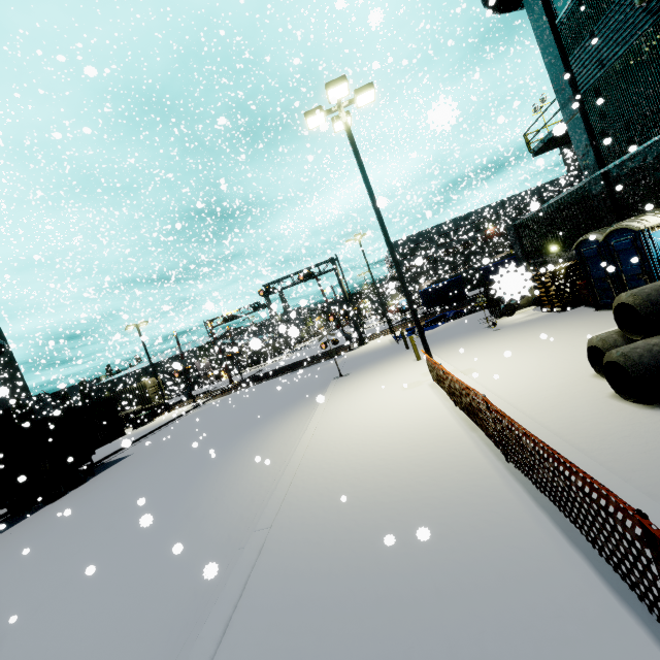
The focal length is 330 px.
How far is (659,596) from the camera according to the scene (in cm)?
226

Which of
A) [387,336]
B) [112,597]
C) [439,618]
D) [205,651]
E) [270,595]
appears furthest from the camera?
[387,336]

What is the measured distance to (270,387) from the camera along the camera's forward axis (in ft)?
90.0

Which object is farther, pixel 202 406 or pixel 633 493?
pixel 202 406

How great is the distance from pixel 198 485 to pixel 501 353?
438 inches

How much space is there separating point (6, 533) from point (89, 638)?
38.5ft

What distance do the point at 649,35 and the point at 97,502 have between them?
23.6m

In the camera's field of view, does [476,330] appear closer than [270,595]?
No

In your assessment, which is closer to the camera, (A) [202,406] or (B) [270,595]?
(B) [270,595]

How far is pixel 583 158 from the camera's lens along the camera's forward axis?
44.2ft

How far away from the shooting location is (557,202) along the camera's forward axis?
16281 millimetres

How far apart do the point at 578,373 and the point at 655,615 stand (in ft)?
20.9

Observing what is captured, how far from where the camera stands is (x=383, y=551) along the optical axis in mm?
4230

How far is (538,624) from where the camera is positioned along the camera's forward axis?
2775 millimetres

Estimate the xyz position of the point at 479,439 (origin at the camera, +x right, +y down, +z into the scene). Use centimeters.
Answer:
(277, 204, 614)

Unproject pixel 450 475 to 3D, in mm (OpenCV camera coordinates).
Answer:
(1941, 2358, 5332)

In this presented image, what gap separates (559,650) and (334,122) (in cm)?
1362

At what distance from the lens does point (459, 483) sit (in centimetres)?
506

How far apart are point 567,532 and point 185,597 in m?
5.46

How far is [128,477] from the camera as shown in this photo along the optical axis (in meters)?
14.2

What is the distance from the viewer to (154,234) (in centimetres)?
1523

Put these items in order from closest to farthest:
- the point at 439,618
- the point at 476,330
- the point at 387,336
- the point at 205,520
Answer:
the point at 439,618 < the point at 205,520 < the point at 476,330 < the point at 387,336

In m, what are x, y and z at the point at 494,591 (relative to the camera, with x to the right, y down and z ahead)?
(1.58, 2.52, 3.18)
